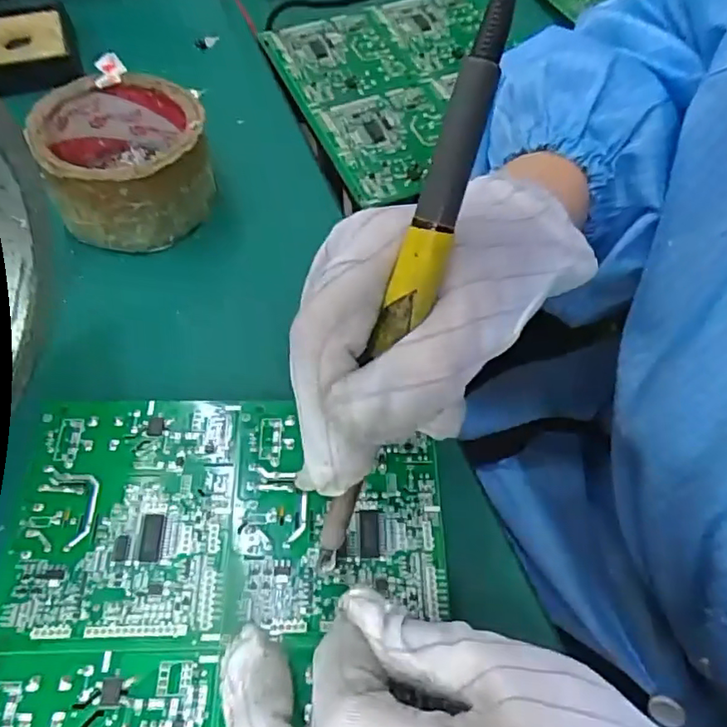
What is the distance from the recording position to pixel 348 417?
6.62 inches

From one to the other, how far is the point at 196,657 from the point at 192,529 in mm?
45

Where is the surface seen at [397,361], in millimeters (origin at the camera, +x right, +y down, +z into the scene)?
(10, -1, 176)

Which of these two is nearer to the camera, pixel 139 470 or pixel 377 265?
pixel 377 265

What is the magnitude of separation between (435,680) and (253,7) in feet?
1.69

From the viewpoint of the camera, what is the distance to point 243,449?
9.62 inches

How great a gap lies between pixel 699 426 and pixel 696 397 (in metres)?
0.01

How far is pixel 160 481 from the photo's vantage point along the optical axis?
0.775 feet

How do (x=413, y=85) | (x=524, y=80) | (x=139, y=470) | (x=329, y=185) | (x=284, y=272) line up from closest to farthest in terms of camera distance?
(x=139, y=470)
(x=524, y=80)
(x=284, y=272)
(x=329, y=185)
(x=413, y=85)

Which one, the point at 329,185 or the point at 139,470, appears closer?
the point at 139,470

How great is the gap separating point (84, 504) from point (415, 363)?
0.15m

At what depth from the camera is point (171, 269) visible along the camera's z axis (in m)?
0.32

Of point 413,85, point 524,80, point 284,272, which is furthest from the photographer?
point 413,85

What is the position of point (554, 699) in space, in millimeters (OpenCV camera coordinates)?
(52, 91, 159)

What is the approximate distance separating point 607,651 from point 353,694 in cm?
28.6

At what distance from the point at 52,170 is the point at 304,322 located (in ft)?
0.60

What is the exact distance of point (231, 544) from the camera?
0.23 m

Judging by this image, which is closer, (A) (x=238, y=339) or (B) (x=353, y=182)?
(A) (x=238, y=339)

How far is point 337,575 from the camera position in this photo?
8.70 inches

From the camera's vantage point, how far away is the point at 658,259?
0.25 m

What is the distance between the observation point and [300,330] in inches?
7.17

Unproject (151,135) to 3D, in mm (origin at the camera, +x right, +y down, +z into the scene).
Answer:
(-129, -138, 354)

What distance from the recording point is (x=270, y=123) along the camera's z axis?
38.5 centimetres
